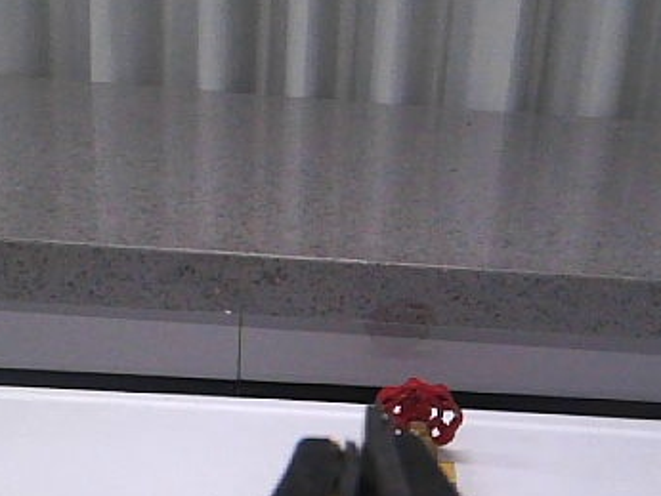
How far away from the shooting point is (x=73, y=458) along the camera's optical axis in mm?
515

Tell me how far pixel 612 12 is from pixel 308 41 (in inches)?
13.61

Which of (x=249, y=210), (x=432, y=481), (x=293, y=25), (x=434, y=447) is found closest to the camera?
(x=432, y=481)

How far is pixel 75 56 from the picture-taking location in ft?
3.69

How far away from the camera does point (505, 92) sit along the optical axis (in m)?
1.09

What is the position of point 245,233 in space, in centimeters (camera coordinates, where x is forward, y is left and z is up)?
(59.3, 5.4, 0.9)

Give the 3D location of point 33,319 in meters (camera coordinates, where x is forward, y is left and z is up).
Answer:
(0.587, 0.184, -0.045)

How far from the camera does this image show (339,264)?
0.56 meters

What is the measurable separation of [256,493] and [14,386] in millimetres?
196

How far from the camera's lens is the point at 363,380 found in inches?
23.89

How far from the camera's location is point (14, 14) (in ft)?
3.62

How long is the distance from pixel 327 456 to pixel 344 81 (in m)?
1.02

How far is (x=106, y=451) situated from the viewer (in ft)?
1.72

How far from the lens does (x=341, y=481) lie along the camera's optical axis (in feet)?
0.35

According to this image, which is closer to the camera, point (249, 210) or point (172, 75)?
point (249, 210)

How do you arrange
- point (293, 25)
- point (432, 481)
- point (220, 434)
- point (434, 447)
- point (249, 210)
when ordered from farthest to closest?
point (293, 25)
point (249, 210)
point (220, 434)
point (434, 447)
point (432, 481)

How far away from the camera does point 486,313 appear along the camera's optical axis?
0.57 metres

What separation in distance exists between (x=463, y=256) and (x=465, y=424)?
105mm

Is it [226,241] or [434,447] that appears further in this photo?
[226,241]

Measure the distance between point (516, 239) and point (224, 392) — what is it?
8.48 inches

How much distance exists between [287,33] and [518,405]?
615 mm

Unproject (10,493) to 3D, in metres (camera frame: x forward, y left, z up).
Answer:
(0.481, 0.163, -0.125)
